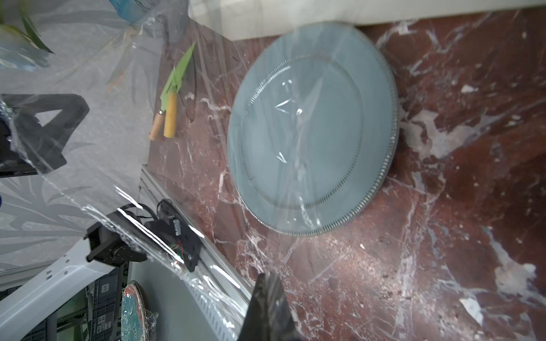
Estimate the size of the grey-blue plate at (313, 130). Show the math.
Physical size ≈ 21.7 cm
Edge pixels: (313, 24), (313, 234)
Size in the image = 234 - 24 = 210 px
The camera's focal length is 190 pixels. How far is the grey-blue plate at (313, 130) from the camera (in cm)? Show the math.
Distance = focal length * physical size / size in the image = 190 * 21.7 / 210 = 19.6 cm
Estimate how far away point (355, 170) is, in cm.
17.9
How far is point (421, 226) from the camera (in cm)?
15.9
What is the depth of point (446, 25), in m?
0.15
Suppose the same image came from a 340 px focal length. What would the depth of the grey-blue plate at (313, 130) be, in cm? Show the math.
Distance = focal length * physical size / size in the image = 340 * 21.7 / 210 = 35.1 cm
